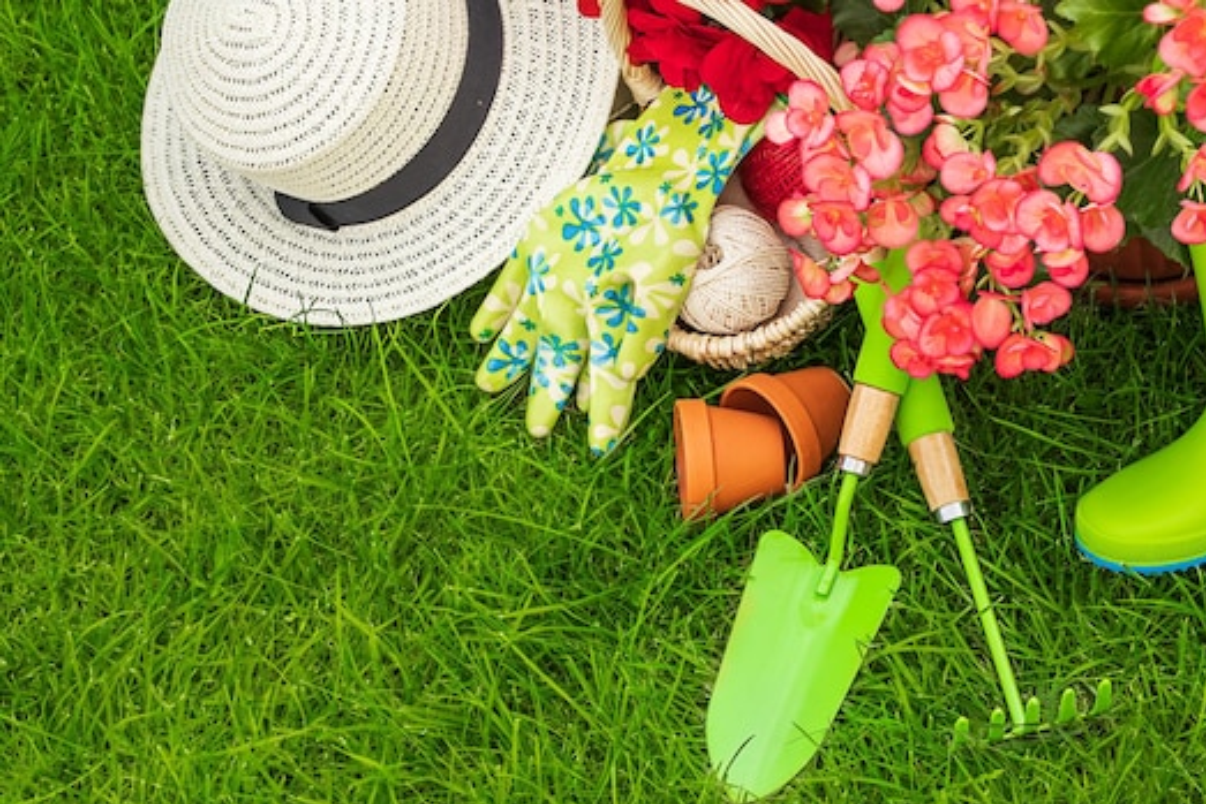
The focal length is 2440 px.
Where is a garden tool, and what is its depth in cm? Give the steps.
Location: (808, 607)
Endpoints: (743, 800), (882, 293)
Size in the image = sqrt((882 - 743)^2 + (800 - 293)^2) = 526 px
Real size: about 30.0 cm
Distance = focal length * real size / size in the image = 2440 * 30.0 / 526 = 139.2 cm
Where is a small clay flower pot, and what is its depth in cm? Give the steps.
Location: (796, 413)
Endpoints: (750, 374), (835, 448)
Size in the image = sqrt((835 - 750)^2 + (448 - 374)^2) = 113 px
Real size: about 6.5 cm
Distance = focal length * real size / size in the image = 2440 * 6.5 / 113 = 140.4 cm
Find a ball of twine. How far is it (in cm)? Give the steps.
Location: (739, 275)
Endpoints: (720, 332), (755, 215)
Size in the image = sqrt((755 - 720)^2 + (332 - 215)^2) = 122 px
Real size: about 7.1 cm
Distance = focal length * real size / size in the image = 2440 * 7.1 / 122 = 142.0 cm
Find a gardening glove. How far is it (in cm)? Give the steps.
Location: (609, 268)
Endpoints: (526, 425), (711, 93)
Size in the image = sqrt((711 - 526)^2 + (425 - 93)^2) = 380 px
Real size: about 22.0 cm
Distance = focal length * real size / size in the image = 2440 * 22.0 / 380 = 141.3 cm
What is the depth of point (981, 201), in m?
1.120
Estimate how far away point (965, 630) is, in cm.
141.1
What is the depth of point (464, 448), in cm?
146.7
